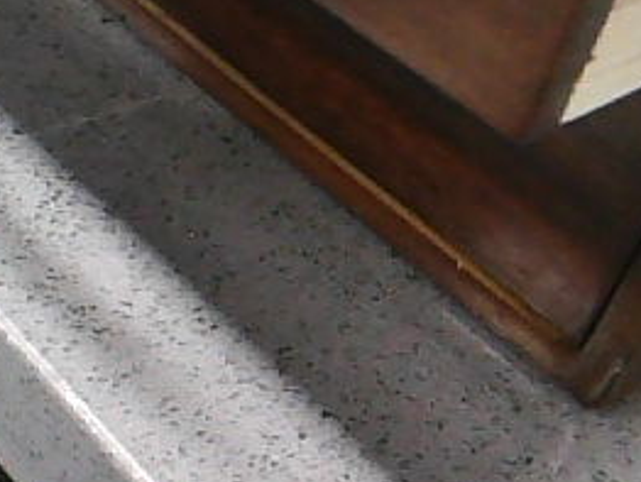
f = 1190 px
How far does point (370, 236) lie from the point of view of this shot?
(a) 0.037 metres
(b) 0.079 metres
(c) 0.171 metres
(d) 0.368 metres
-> (d)
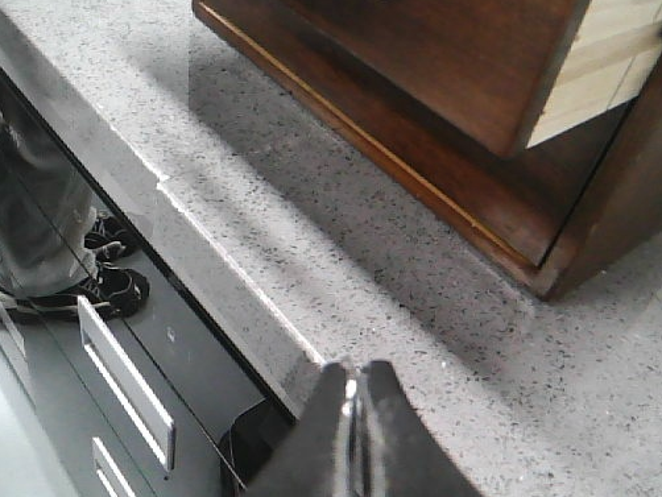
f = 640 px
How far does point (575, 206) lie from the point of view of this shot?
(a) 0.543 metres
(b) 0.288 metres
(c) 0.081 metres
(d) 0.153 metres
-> (b)
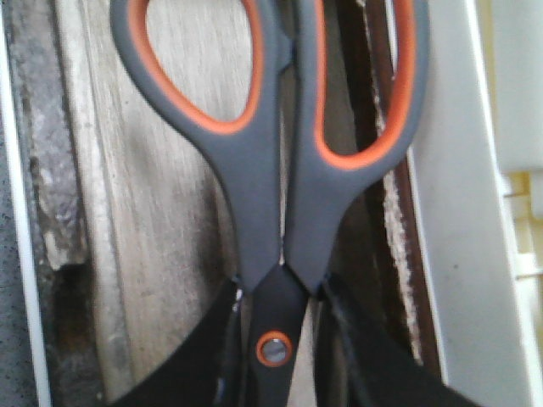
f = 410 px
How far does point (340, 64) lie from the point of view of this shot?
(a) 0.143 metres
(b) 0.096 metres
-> (a)
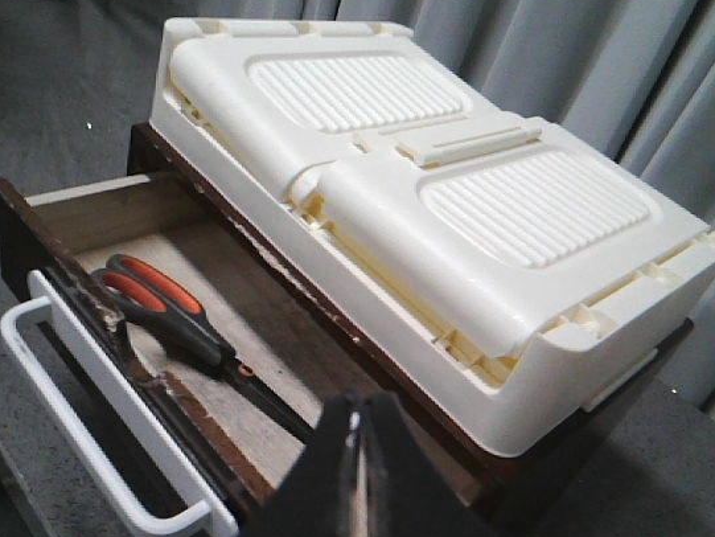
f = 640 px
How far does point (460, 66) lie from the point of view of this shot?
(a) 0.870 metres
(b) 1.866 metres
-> (a)
